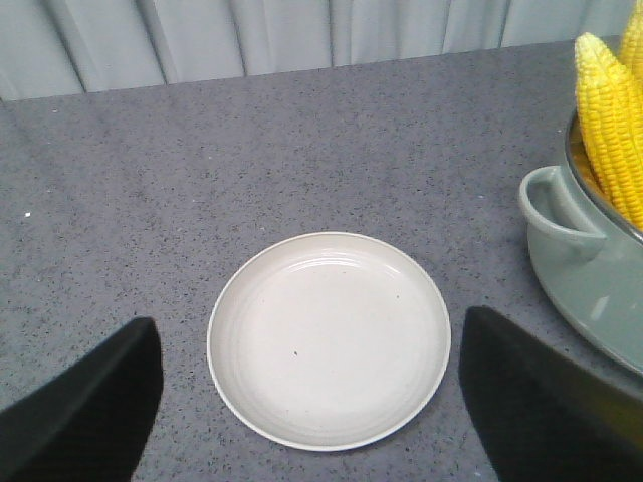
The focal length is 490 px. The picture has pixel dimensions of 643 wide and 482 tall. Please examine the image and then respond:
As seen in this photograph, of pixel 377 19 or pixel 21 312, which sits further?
pixel 377 19

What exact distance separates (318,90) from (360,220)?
9.88 inches

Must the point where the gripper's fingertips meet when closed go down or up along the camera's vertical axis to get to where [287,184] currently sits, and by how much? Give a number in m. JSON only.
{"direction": "up", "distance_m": 0.070}

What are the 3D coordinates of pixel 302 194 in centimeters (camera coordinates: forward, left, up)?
(54.7, 0.9, 2.8)

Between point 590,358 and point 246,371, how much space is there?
0.878 ft

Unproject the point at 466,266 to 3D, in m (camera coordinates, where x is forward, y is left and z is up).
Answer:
(0.460, -0.143, -0.044)

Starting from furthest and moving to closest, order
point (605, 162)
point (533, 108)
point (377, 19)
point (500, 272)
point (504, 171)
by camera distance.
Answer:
point (377, 19) → point (533, 108) → point (504, 171) → point (500, 272) → point (605, 162)

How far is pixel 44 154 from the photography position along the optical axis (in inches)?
25.36

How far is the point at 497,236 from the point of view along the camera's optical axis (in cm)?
48.1

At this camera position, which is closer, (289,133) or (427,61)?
(289,133)

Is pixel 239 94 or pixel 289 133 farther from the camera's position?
pixel 239 94

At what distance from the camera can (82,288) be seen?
1.599ft

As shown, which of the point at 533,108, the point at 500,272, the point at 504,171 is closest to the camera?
the point at 500,272

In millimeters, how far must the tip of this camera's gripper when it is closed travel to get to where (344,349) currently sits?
295

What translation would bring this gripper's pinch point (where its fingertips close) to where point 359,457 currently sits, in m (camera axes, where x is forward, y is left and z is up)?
(0.234, -0.034, -0.139)

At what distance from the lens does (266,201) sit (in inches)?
21.46

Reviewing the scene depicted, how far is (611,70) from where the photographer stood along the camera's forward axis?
0.336 m

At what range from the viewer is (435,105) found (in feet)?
2.085

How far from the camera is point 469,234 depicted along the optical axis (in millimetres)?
486

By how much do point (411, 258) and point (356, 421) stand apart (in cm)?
14.5

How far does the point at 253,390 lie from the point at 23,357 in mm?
216

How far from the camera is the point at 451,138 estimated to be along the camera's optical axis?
1.932ft

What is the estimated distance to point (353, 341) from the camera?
16.07 inches

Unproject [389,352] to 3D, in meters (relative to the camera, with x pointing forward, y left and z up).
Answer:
(0.398, -0.063, -0.107)

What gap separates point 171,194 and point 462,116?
1.189 feet

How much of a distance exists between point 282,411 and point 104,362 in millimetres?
307

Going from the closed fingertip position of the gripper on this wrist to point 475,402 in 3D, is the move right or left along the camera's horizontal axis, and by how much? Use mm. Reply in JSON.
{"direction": "right", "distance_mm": 37}
